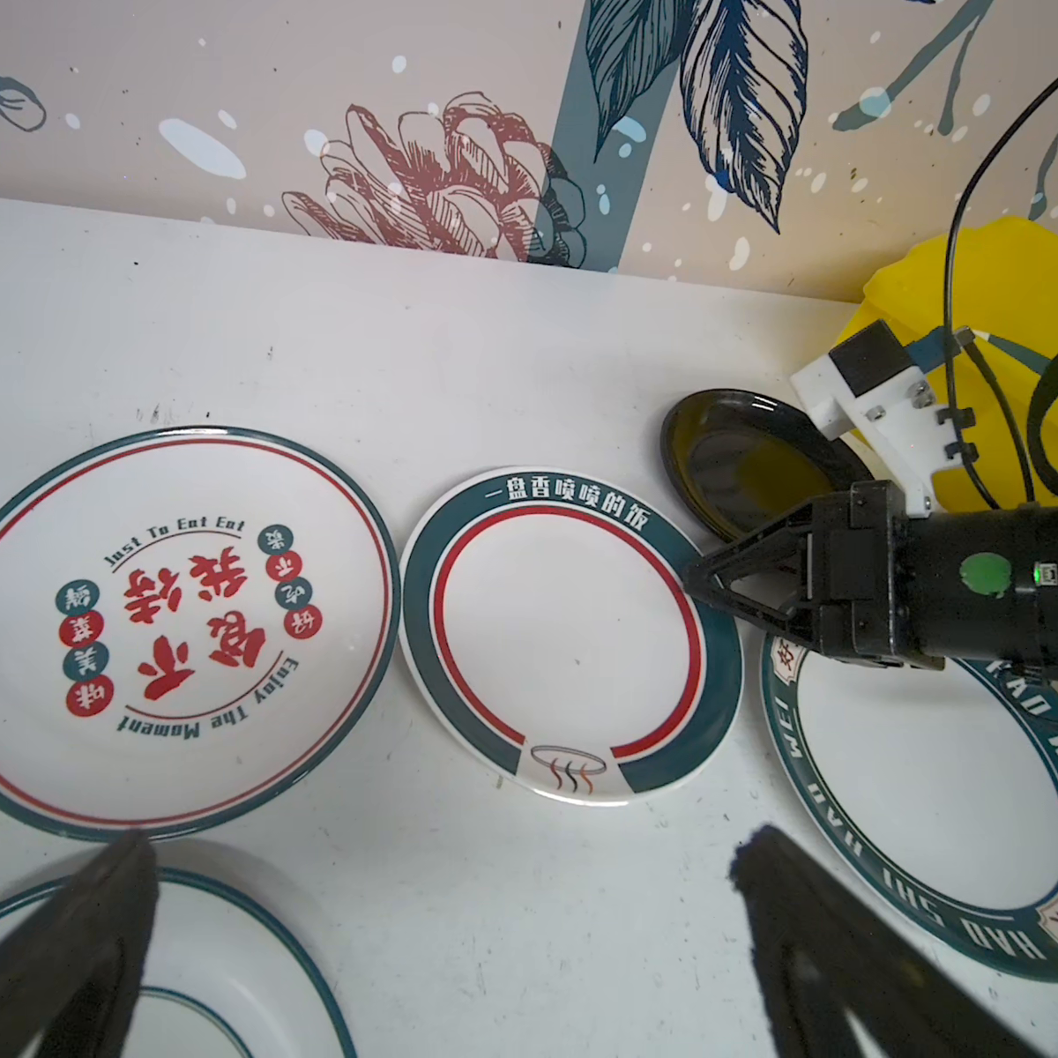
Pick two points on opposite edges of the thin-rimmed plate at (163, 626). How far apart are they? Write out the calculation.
True size ≈ 19.5 cm
Opposite edges: (156, 431), (167, 835)
Size in the image = √((167 − 156)² + (835 − 431)²) = 404 px
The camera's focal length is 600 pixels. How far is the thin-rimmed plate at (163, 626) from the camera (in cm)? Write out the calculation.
Distance from the camera = focal length × true size / size in the image = 600 × 19.5 / 404 = 29.0 cm
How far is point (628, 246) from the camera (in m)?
0.547
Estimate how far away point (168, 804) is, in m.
0.232
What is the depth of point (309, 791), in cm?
25.5
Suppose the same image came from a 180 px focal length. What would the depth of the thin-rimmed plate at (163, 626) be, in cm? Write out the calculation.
Distance from the camera = focal length × true size / size in the image = 180 × 19.5 / 404 = 8.7 cm
